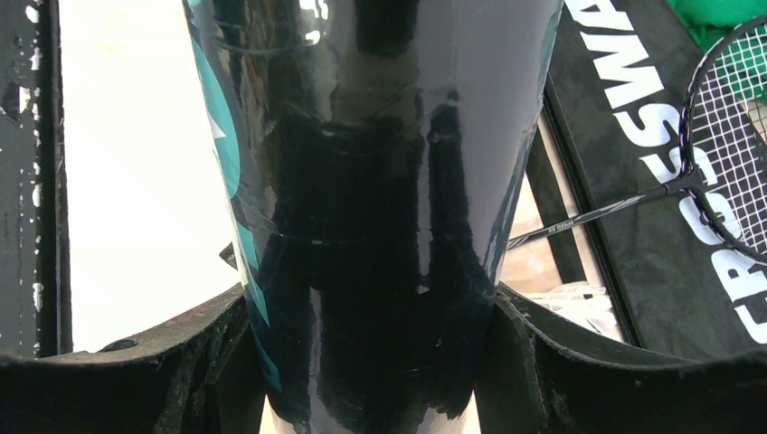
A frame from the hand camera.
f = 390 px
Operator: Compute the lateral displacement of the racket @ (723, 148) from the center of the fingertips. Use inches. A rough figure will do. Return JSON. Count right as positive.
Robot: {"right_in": 11}
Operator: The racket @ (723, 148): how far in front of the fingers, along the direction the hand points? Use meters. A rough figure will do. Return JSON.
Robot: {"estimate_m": 0.16}
